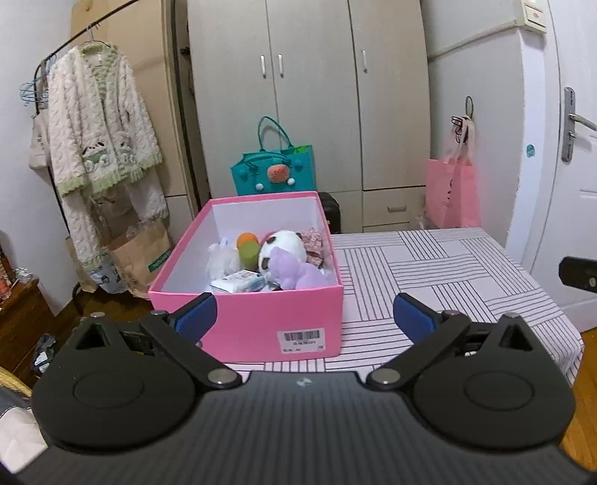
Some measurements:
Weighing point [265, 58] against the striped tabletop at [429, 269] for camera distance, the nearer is the striped tabletop at [429, 269].
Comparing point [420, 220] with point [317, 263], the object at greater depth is point [420, 220].
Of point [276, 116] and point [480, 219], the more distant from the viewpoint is point [276, 116].
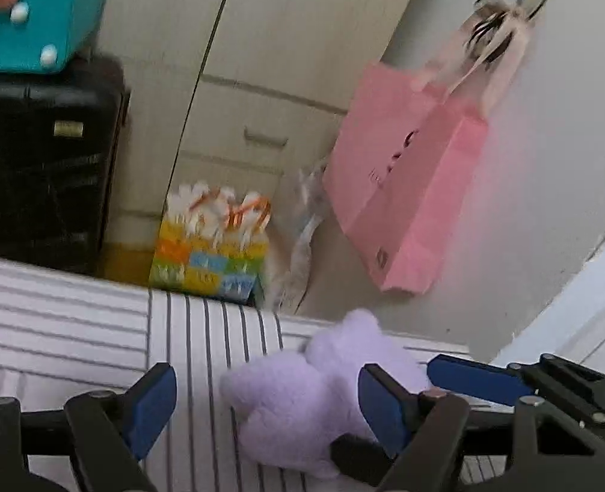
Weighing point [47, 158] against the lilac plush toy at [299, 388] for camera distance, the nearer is the lilac plush toy at [299, 388].
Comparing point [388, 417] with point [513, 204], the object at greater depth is point [513, 204].
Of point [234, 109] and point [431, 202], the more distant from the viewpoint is point [234, 109].
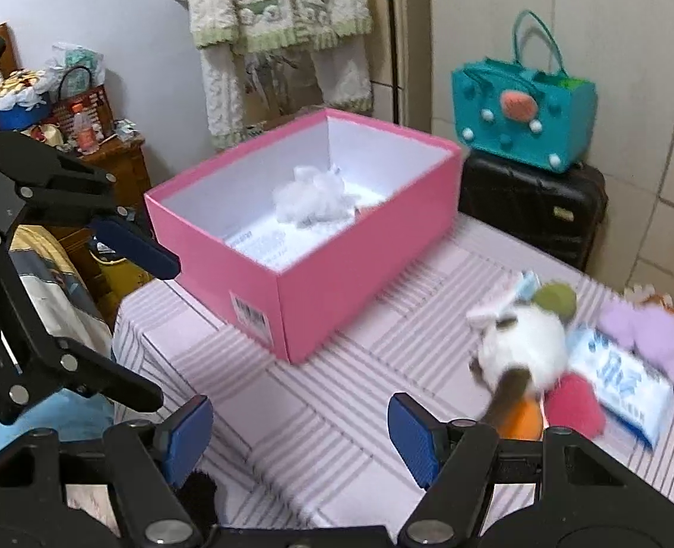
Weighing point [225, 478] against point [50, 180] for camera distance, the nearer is point [50, 180].
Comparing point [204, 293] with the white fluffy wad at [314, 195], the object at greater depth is the white fluffy wad at [314, 195].
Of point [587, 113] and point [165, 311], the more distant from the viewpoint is point [587, 113].
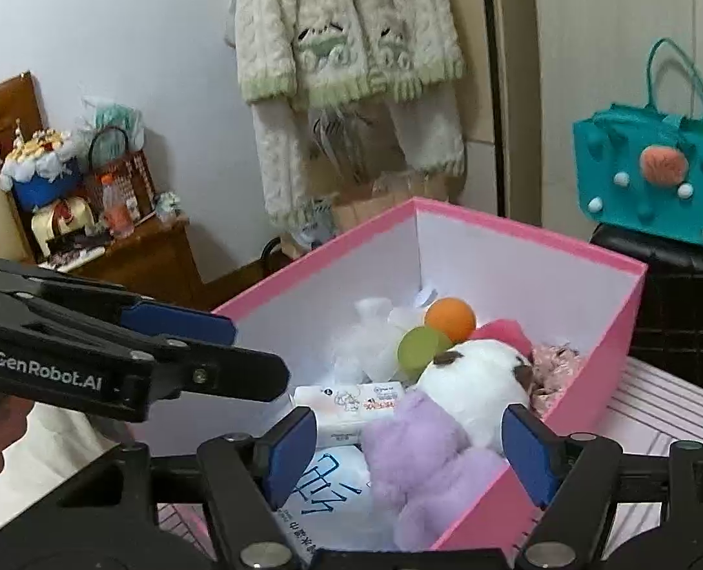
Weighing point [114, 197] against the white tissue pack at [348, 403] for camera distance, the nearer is the white tissue pack at [348, 403].
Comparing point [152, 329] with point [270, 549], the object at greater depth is point [152, 329].
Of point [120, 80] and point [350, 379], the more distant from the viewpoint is point [120, 80].
